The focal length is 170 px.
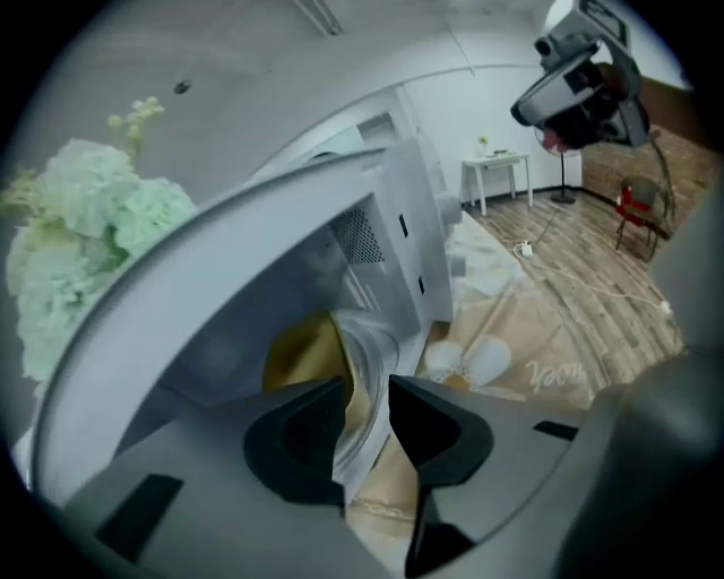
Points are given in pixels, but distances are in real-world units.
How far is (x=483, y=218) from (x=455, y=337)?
257.7 centimetres

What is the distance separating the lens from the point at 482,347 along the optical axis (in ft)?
0.702

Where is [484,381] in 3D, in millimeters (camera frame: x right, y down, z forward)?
(158, 119, 182)

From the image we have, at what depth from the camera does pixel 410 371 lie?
22.8 cm

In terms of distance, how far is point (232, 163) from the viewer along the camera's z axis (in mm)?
2426

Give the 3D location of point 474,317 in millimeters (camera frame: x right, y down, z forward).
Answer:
(183, 43, 255)

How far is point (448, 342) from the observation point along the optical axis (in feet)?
0.798

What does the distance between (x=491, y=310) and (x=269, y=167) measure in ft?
14.951

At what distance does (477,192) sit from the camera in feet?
7.625

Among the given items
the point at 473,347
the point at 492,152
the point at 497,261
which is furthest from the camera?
the point at 492,152

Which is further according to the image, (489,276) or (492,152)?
(492,152)

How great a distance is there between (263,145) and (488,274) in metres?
3.844

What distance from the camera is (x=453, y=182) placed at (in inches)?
91.75

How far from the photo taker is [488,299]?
26.6 cm

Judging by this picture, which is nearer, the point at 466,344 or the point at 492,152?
the point at 466,344

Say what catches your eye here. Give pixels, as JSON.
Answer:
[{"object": "container", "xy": [298, 353]}]

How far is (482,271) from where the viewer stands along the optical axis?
321 mm

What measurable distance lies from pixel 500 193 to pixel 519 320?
331.7cm
